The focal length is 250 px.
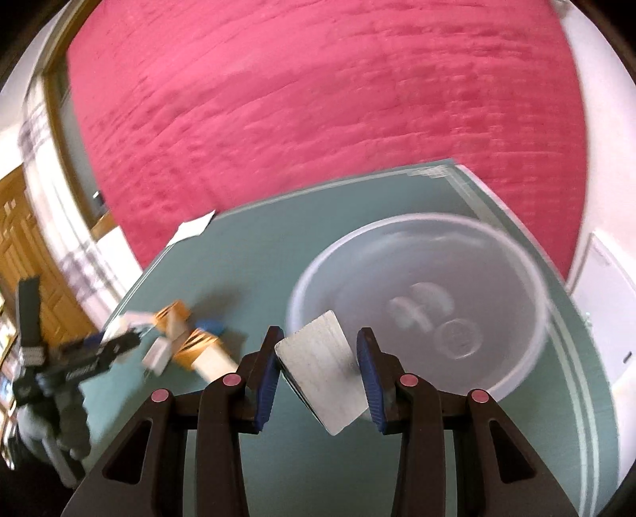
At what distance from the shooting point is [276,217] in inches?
18.91

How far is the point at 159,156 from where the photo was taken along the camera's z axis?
0.580 metres

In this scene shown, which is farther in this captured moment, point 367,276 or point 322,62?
point 322,62

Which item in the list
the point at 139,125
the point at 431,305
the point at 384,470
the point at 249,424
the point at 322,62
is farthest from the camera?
the point at 139,125

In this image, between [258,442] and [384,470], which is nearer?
[384,470]

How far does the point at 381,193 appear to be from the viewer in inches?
16.61

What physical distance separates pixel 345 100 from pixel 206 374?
0.546 meters

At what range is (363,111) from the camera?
44.6 cm

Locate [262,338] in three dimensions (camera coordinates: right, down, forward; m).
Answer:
(-0.058, 0.072, 0.243)

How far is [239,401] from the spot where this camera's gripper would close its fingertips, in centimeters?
6.6

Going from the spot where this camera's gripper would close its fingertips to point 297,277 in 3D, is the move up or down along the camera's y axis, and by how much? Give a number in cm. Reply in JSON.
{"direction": "up", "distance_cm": 2.6}

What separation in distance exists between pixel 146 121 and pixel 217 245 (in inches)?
20.26

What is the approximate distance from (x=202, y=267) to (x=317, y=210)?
239 mm

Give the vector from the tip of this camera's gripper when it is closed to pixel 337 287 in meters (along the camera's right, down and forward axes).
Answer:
(0.019, -0.018, 0.125)

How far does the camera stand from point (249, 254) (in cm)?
39.7

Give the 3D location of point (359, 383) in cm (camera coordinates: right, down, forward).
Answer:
(2.0, 5.5, 10.9)

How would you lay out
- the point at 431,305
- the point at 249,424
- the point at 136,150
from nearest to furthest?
the point at 249,424, the point at 431,305, the point at 136,150

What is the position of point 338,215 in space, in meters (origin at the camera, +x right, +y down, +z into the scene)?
(0.033, -0.090, 0.403)

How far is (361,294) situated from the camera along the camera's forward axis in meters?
0.245

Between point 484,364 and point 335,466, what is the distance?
129 millimetres

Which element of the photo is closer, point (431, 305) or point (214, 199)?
point (431, 305)

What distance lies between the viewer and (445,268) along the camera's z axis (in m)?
0.233

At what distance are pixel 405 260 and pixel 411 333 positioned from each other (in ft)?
0.304

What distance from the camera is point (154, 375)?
240mm

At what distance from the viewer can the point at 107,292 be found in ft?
5.008

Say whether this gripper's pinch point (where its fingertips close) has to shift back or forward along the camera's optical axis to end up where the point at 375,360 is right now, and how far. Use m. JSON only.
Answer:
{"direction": "back", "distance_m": 0.040}

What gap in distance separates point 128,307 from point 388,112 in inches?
27.75
